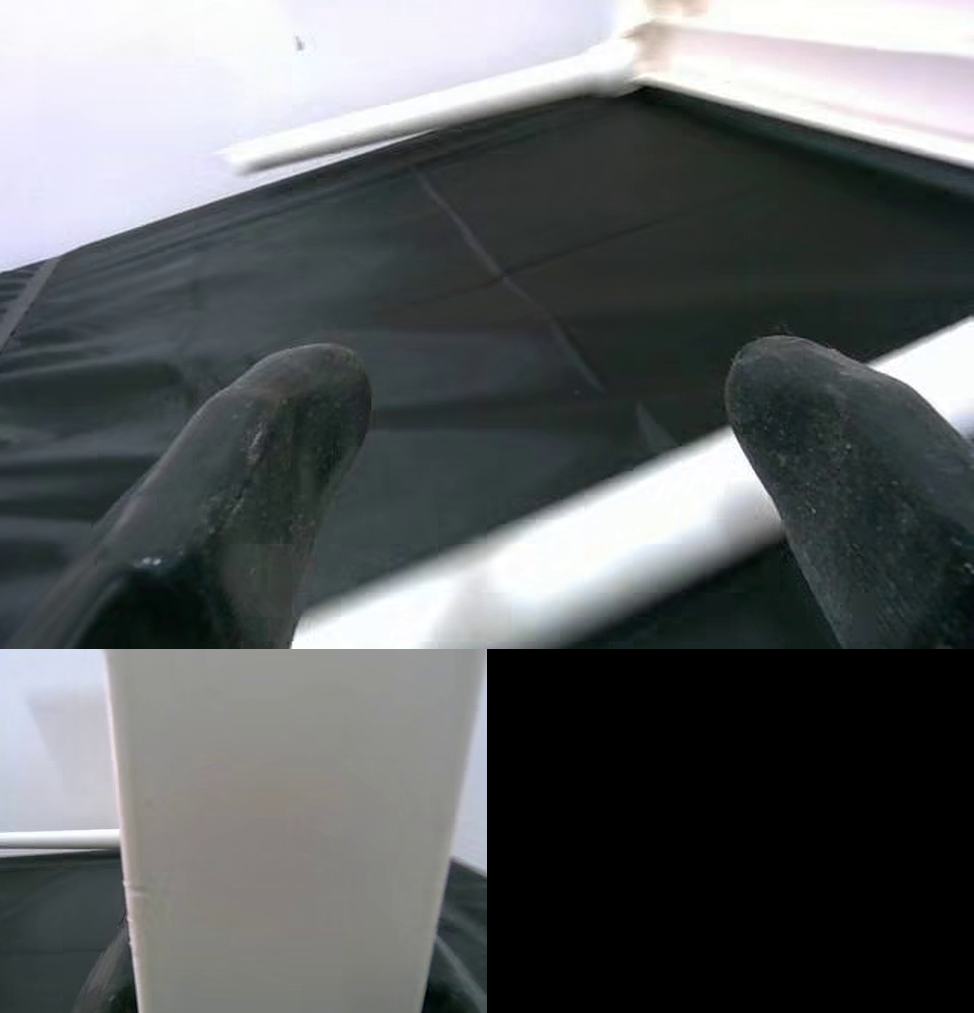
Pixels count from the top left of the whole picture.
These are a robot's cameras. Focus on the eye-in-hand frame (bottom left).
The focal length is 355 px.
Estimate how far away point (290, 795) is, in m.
0.052
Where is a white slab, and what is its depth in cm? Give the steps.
Location: (300, 867)
Edges: (122, 858), (450, 858)
Size in the image = 450 − 122 = 328 px
Physical size ≈ 5.1 cm
Distance = focal length × physical size ÷ size in the image = 355 × 5.1 ÷ 328 = 5.5 cm
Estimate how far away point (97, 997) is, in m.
0.060
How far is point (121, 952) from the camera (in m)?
0.065
